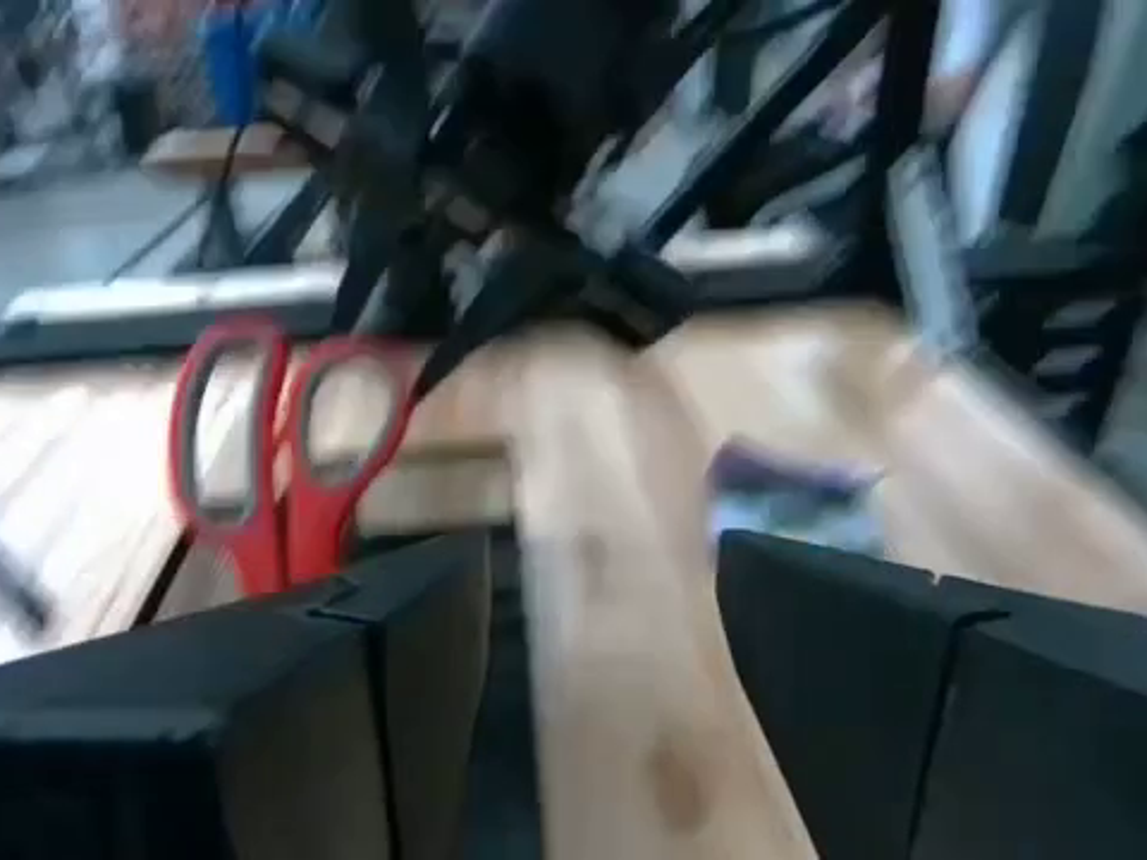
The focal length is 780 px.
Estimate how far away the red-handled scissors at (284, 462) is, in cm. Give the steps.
True size ~ 6.4 cm
Opposite edges: (171, 441), (373, 479)
Size in pixels = sqrt((373 - 171)**2 + (479 - 441)**2) = 206 px
Depth = focal length * true size / size in pixels = 780 * 6.4 / 206 = 24.2 cm
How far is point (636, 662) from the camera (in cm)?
31.0
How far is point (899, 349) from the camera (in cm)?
53.7
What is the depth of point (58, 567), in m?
0.383
